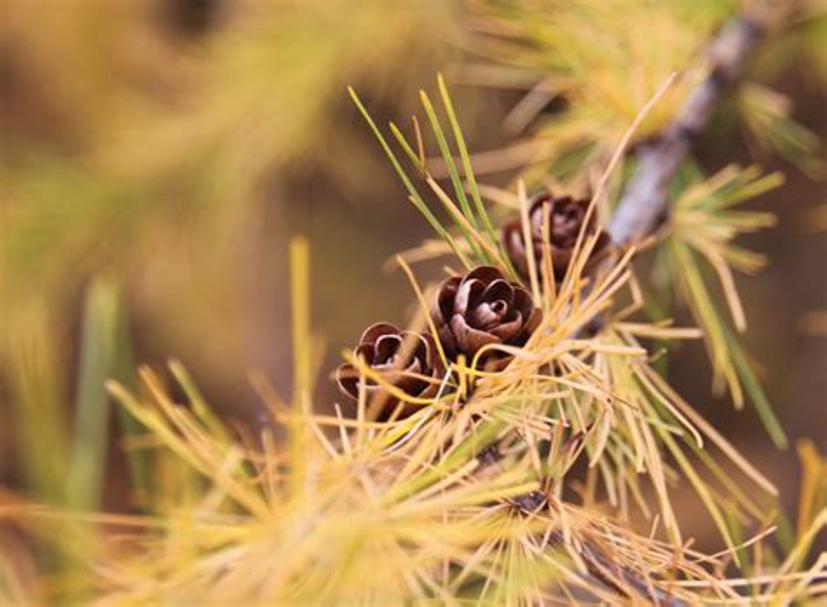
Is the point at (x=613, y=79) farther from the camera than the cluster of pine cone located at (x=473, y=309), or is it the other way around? point at (x=613, y=79)
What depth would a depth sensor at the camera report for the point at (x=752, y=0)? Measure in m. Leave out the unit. 0.233
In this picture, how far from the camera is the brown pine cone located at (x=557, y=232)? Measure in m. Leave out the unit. 0.182
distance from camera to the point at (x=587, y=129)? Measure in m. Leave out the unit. 0.232
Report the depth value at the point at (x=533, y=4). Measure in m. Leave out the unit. 0.235
